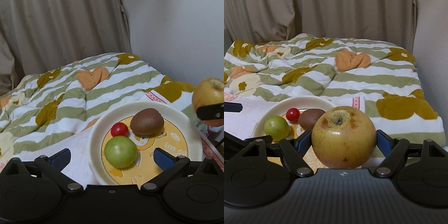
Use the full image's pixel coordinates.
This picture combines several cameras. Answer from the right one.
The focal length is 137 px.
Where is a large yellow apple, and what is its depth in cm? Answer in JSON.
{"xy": [343, 136], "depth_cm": 10.8}
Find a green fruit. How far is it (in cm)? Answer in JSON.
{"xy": [277, 127], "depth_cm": 23.0}
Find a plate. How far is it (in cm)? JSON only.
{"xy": [304, 101], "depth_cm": 30.5}
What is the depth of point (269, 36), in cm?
118.4
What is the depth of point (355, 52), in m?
0.903
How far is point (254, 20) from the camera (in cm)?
103.5
